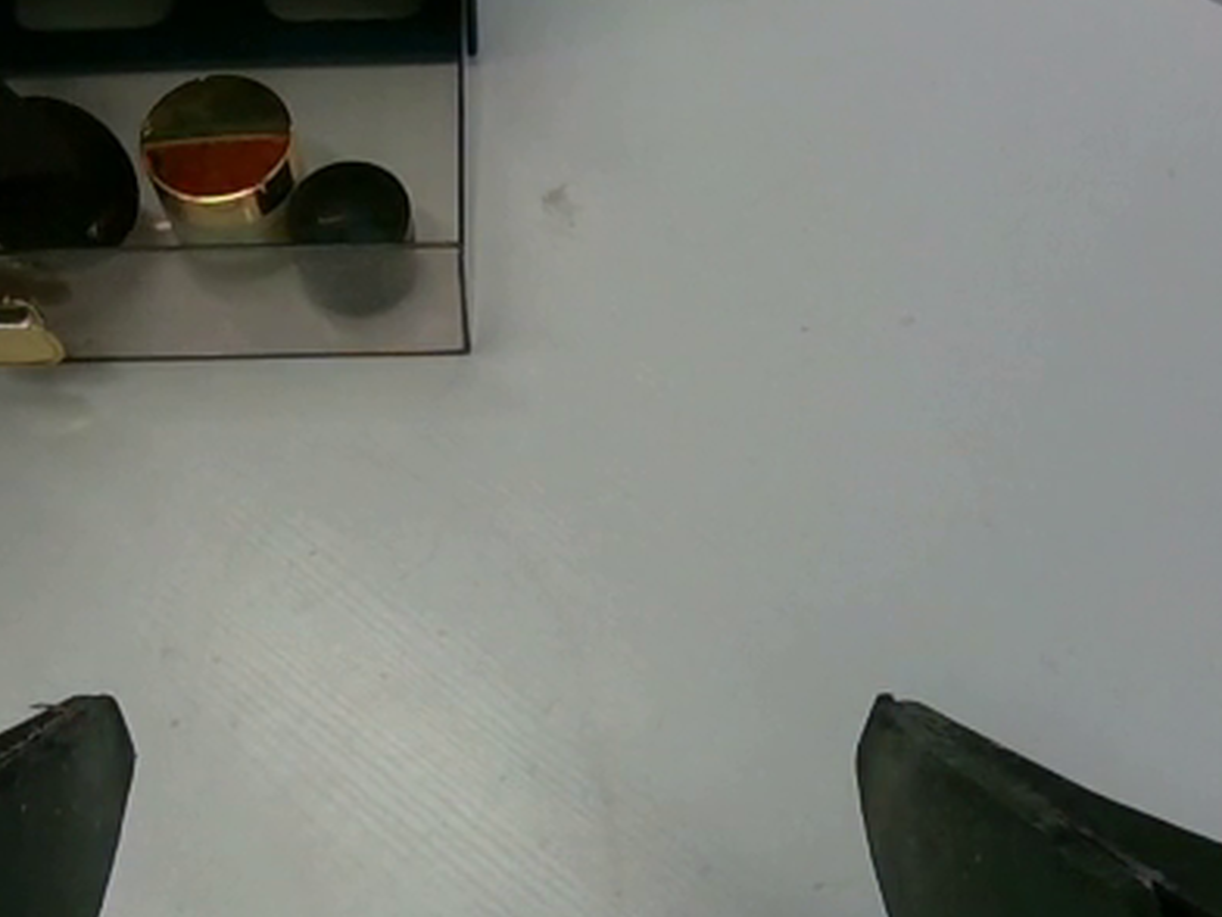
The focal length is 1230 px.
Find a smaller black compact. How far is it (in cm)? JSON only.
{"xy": [353, 210], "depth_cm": 43.9}
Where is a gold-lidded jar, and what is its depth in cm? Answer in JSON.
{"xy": [222, 132], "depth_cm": 43.8}
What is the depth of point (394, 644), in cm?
41.7
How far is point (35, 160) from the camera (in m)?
0.403
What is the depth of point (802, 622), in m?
0.416
